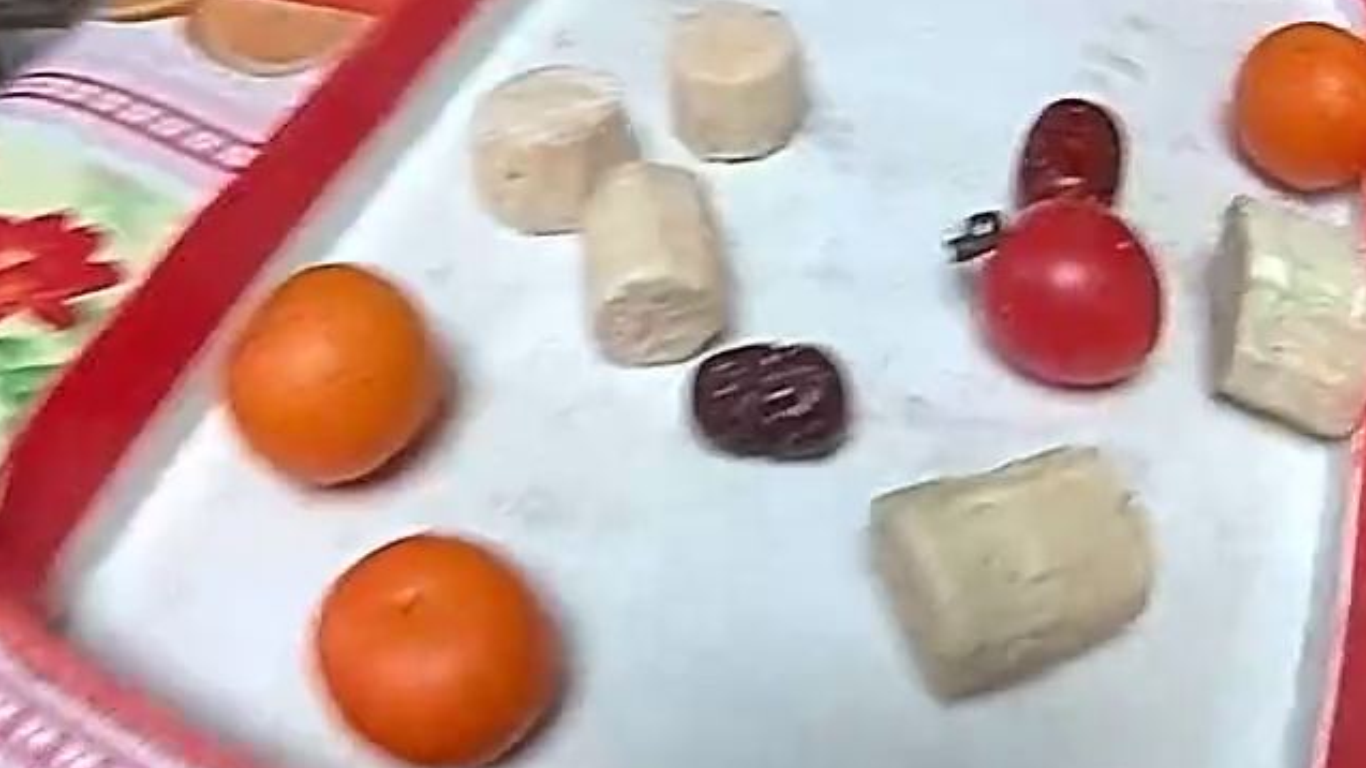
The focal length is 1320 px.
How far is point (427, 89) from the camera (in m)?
0.270
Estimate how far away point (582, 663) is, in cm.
19.6
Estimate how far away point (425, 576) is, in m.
0.177
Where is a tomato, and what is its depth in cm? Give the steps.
Pixel: (1066, 279)
Endpoints: (1039, 199), (1094, 386)
Size in pixels = √((1094 - 1039)² + (386 - 199)²) = 195 px
Physical size ≈ 3.3 cm
Distance from the camera = focal length · physical size / size in pixels = 1320 · 3.3 / 195 = 22.3 cm
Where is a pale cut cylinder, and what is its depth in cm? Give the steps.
Pixel: (1019, 569)
Endpoints: (988, 473), (1047, 668)
Size in pixels = √((1047 - 988)² + (668 - 473)²) = 204 px
Physical size ≈ 2.9 cm
Distance from the camera = focal length · physical size / size in pixels = 1320 · 2.9 / 204 = 18.8 cm
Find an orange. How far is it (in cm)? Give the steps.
Pixel: (339, 365)
Endpoints: (255, 453), (410, 298)
Size in pixels = √((410 - 255)² + (453 - 298)²) = 219 px
Physical size ≈ 3.4 cm
Distance from the camera = focal length · physical size / size in pixels = 1320 · 3.4 / 219 = 20.5 cm
